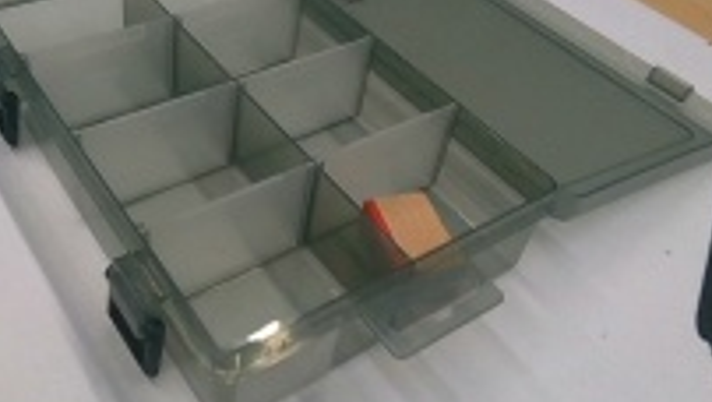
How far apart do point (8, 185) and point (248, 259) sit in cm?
9.8

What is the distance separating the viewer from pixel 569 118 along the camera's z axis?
13.76 inches

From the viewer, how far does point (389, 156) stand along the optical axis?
275mm

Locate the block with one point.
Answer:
[407, 230]

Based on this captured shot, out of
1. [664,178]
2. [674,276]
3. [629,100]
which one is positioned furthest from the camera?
[629,100]

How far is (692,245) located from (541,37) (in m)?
0.134

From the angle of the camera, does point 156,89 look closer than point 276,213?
No

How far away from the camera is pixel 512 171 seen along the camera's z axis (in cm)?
26.9

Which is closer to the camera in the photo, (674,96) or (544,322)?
(544,322)

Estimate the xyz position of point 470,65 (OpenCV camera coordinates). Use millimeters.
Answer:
(53, -64, 363)

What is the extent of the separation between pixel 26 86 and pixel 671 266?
245 millimetres

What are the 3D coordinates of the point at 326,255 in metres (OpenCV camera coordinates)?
(-0.011, 0.019, 0.269)

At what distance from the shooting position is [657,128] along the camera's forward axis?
0.353m

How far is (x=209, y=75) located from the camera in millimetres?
289

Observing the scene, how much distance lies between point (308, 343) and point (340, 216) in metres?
0.056

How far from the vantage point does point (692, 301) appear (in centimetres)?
29.1

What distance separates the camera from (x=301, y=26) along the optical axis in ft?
1.119

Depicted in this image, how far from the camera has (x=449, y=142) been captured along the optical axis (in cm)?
29.1
